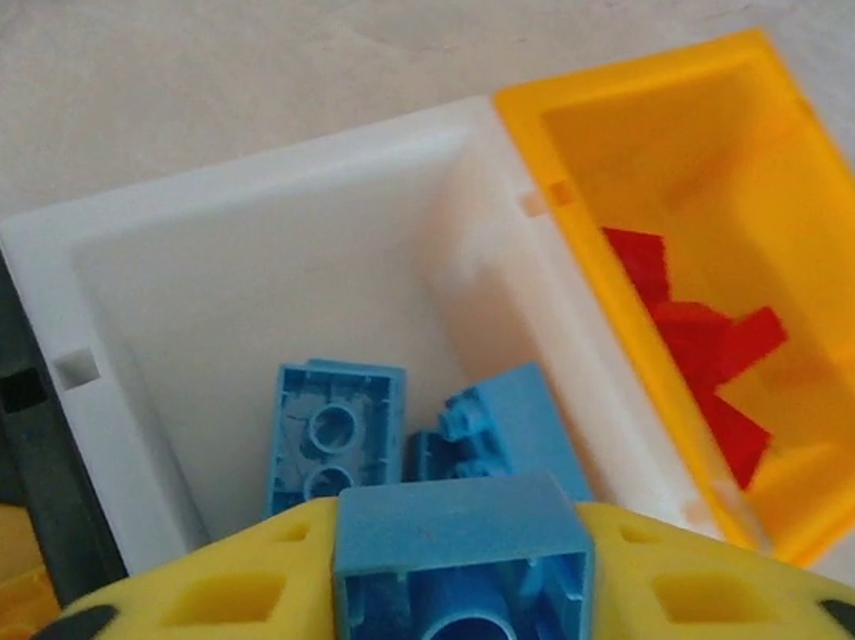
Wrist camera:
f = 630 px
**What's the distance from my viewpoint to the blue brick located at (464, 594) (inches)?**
3.1 inches

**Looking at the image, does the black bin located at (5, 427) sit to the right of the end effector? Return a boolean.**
false

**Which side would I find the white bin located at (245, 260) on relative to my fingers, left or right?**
left

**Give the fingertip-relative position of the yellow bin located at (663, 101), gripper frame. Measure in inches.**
right: 2.7 inches, then up: 1.6 inches, then forward: 6.1 inches

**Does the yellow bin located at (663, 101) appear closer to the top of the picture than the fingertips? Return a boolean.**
true

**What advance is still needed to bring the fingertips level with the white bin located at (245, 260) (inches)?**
3.6 inches

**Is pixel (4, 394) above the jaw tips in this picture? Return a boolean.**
true

